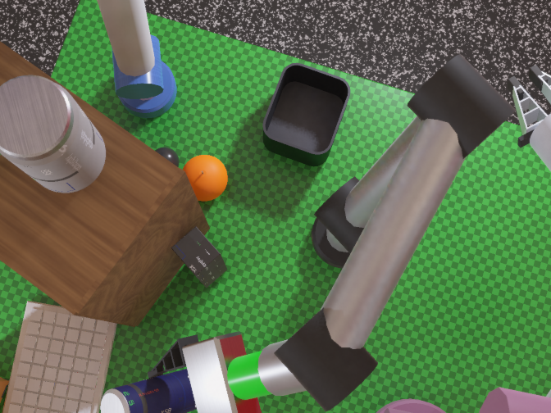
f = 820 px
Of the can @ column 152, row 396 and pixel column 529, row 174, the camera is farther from pixel column 529, row 174.
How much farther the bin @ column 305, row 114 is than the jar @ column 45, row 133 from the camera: 541 mm.
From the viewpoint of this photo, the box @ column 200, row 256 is 990 mm away.
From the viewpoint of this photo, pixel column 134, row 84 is 1083 mm away.
